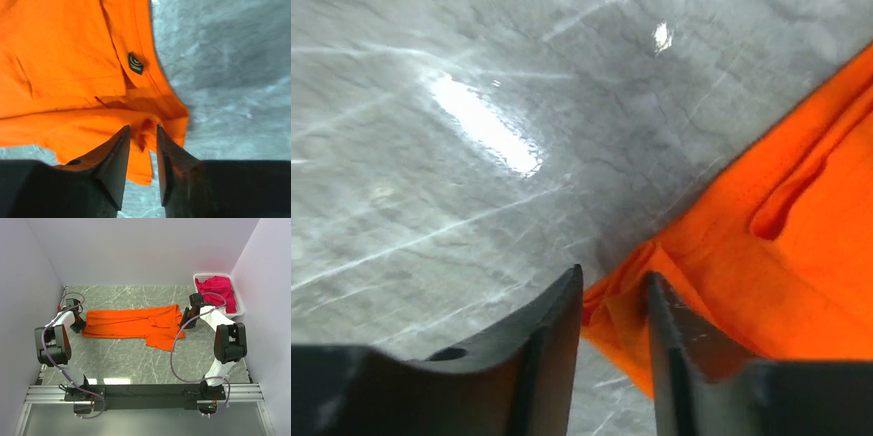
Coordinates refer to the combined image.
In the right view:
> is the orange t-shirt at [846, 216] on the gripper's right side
yes
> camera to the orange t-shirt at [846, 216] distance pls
about 6.5 inches
